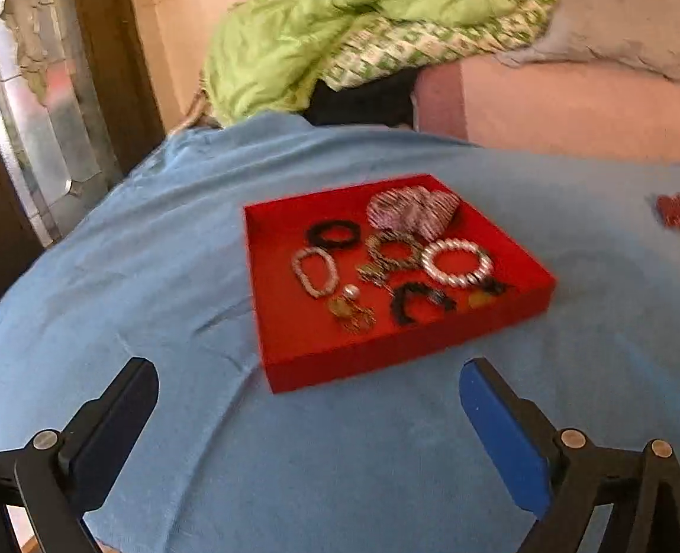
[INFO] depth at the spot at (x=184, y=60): 100.8 centimetres.
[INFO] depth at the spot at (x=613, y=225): 37.1 centimetres.
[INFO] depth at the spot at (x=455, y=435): 20.6 centimetres.
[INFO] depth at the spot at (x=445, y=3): 55.9 centimetres.
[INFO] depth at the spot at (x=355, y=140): 62.7 centimetres.
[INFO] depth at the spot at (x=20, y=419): 21.8 centimetres.
